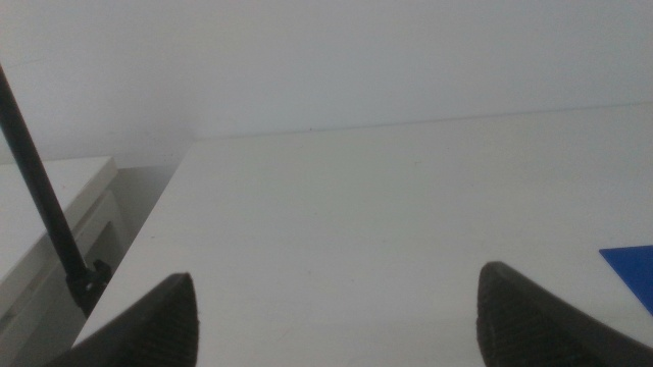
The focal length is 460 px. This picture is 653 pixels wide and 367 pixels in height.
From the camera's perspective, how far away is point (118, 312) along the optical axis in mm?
352

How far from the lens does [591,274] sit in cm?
33.7

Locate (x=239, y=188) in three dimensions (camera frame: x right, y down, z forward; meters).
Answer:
(-0.096, 0.005, 0.511)

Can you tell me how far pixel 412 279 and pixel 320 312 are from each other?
2.95 inches

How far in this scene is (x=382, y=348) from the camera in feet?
0.973

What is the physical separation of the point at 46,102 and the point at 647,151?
28.54 inches

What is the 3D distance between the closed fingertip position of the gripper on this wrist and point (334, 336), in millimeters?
203

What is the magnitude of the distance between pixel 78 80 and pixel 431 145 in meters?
0.459

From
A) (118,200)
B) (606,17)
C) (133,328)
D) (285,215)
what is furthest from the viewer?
(118,200)

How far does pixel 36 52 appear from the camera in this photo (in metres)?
0.583

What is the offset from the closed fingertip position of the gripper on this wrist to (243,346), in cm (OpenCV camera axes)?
(-5.9, 7.8, 19.0)

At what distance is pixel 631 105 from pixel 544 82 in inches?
4.72

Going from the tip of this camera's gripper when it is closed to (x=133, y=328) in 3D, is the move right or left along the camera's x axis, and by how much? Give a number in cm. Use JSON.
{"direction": "left", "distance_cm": 4.1}

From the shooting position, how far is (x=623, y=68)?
1.936 feet

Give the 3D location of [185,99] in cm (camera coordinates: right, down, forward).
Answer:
(-18.6, -11.2, 61.4)

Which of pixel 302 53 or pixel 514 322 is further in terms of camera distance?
pixel 302 53

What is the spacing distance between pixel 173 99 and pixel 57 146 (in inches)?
7.28

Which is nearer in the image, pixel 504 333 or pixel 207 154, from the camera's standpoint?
pixel 504 333

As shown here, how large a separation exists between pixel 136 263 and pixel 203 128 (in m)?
0.269

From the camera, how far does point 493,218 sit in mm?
412

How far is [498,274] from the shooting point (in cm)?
10.6

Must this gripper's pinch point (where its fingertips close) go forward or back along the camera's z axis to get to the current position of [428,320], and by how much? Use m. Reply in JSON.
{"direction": "forward", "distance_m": 0.194}

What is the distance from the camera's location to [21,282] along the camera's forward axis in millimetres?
418

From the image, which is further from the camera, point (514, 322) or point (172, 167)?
point (172, 167)

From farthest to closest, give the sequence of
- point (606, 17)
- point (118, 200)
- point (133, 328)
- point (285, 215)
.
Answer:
point (118, 200)
point (606, 17)
point (285, 215)
point (133, 328)

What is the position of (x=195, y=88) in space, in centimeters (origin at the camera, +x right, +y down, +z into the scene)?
(-17.1, -12.5, 60.6)

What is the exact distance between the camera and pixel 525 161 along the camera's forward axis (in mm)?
499
